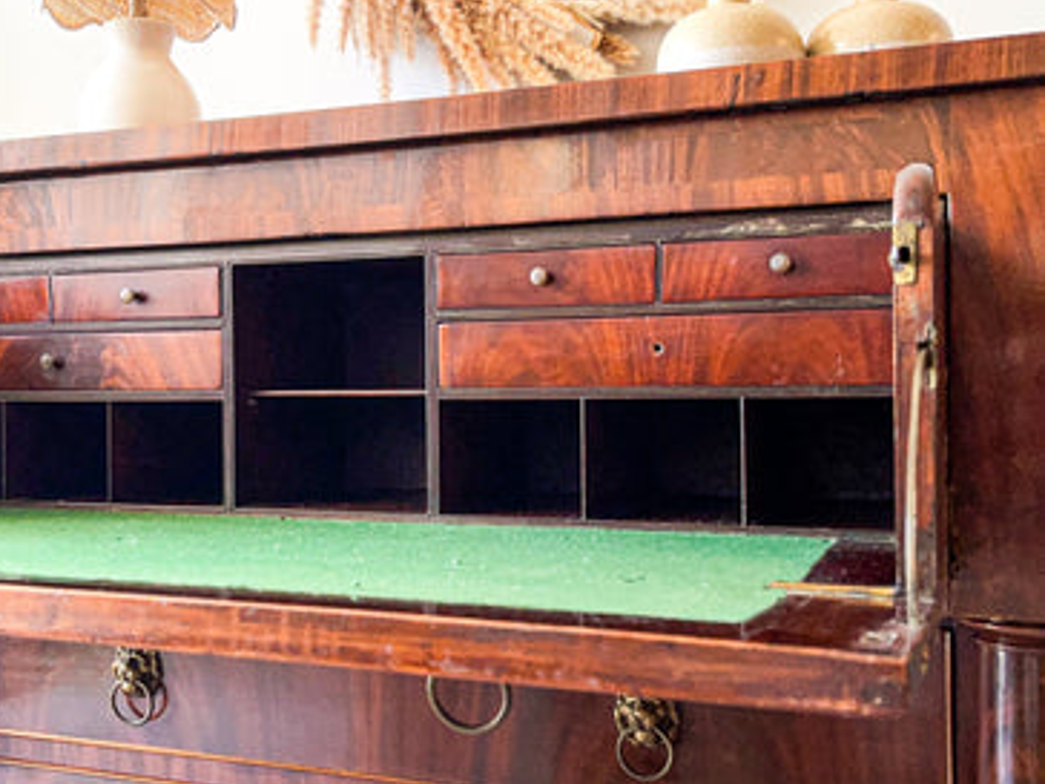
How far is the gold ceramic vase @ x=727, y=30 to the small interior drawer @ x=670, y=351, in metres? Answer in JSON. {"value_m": 0.36}
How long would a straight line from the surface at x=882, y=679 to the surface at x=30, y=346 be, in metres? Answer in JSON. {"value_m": 1.02}
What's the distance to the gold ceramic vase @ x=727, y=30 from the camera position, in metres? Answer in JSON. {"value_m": 1.70}
